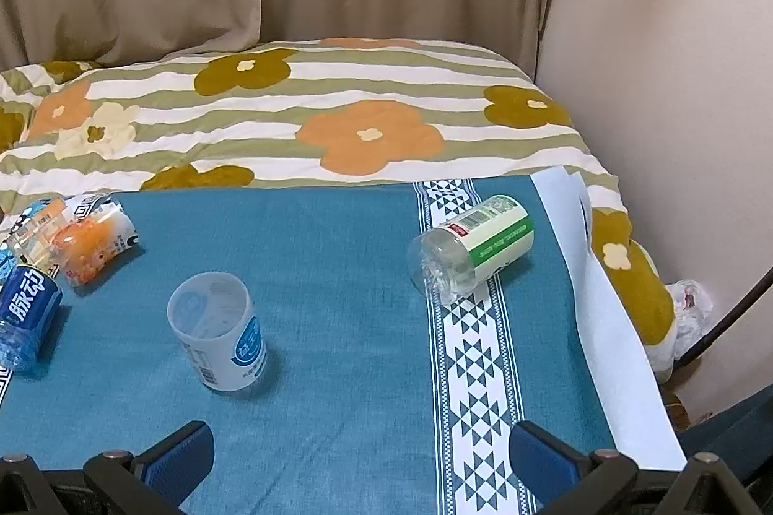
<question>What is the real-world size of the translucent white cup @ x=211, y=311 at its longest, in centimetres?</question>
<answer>8.9 cm</answer>
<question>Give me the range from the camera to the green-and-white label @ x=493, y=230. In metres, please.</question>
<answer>0.363 m</answer>
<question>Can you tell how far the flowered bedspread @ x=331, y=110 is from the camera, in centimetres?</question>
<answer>91.6 cm</answer>
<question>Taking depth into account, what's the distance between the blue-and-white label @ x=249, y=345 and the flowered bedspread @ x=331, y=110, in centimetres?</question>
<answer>76.5 cm</answer>
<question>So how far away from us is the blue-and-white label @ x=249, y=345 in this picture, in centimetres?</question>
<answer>30.9 cm</answer>
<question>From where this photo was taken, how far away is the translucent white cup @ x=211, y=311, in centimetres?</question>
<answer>31.4 cm</answer>
